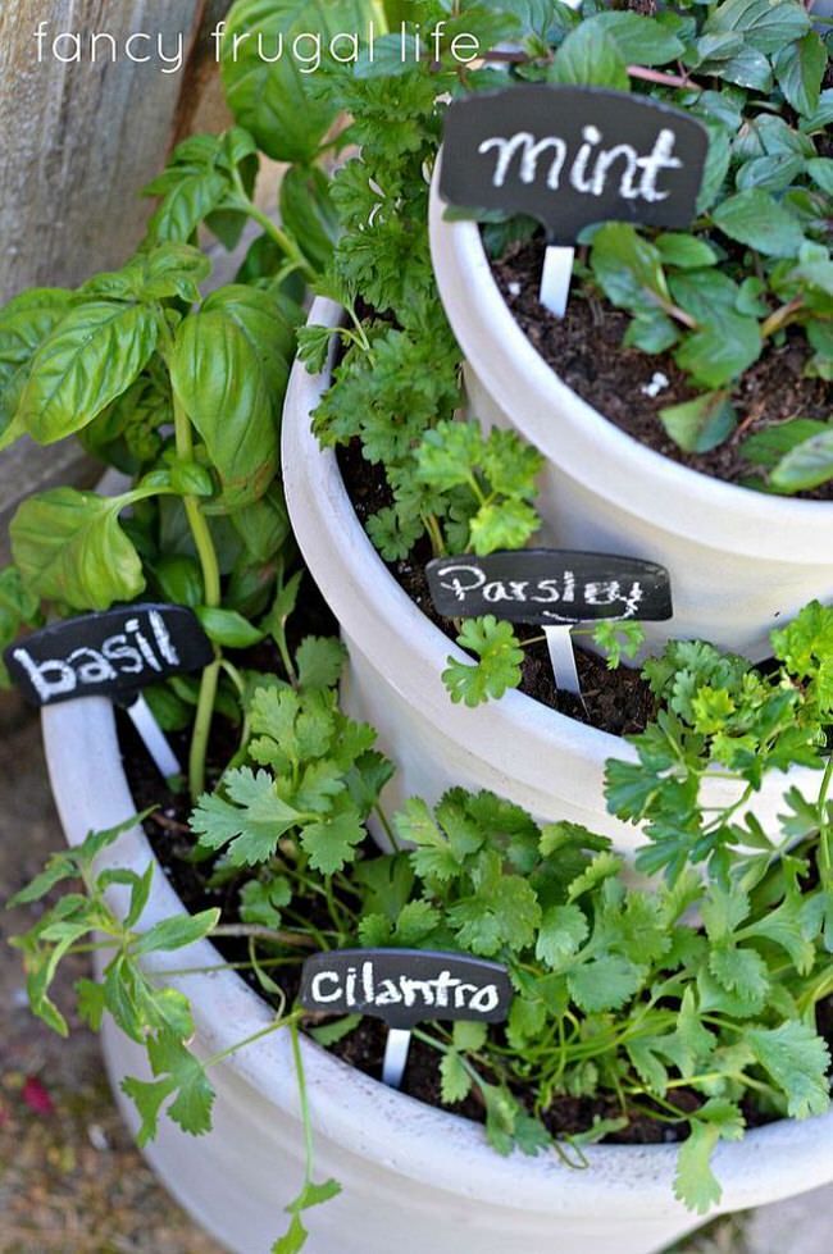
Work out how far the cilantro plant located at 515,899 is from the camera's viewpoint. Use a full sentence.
The depth at the cilantro plant located at 515,899 is 84 cm.
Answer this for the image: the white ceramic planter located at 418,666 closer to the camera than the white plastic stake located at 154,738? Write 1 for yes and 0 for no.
1
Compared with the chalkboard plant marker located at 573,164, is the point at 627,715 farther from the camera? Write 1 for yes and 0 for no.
1
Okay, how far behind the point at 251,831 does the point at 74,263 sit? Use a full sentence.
The additional distance from the camera to the point at 74,263, beyond the point at 251,831, is 19 cm.
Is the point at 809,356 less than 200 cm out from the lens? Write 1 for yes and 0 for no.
1
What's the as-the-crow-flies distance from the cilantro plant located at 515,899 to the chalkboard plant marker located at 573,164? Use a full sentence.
The distance from the cilantro plant located at 515,899 to the chalkboard plant marker located at 573,164 is 30 cm.
